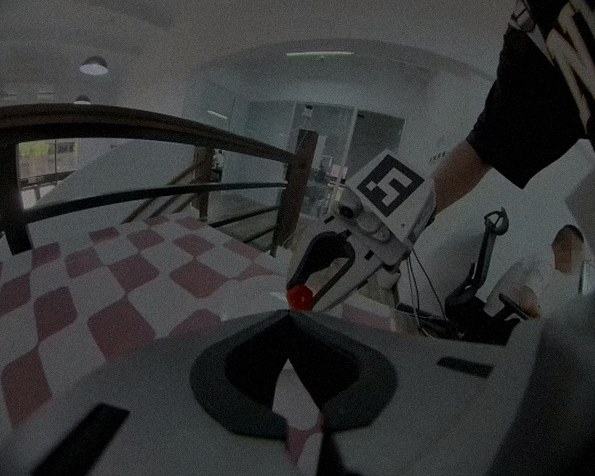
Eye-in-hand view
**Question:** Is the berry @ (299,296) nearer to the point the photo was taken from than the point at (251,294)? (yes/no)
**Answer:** Yes

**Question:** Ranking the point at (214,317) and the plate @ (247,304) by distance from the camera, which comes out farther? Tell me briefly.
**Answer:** The plate @ (247,304), I'd say.

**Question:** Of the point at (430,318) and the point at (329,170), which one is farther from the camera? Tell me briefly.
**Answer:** Farther: the point at (329,170)

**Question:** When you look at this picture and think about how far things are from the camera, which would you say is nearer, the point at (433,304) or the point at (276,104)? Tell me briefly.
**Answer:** Looks like the point at (433,304).

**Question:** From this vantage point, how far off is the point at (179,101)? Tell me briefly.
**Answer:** Estimated at 2.00 m.

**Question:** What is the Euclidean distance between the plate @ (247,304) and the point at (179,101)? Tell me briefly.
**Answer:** They're about 3.57 m apart.

